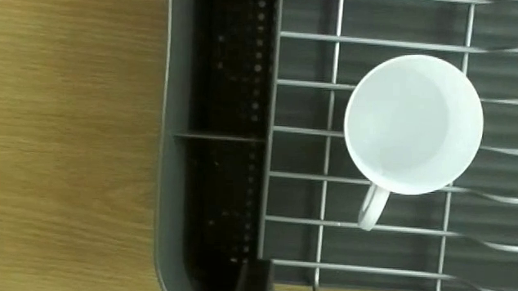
estimated width of the cup:
7.4 cm
camera depth of the cup:
31.9 cm
